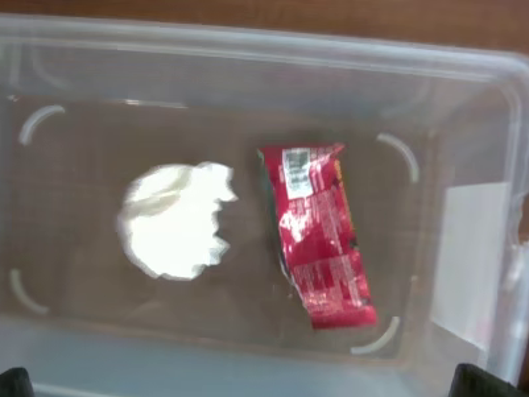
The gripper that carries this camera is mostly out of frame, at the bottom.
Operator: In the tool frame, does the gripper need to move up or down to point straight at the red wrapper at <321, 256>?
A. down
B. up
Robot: A. down
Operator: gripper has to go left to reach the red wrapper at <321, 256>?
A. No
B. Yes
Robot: A. No
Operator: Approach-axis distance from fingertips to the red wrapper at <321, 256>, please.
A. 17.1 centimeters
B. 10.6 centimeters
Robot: A. 17.1 centimeters
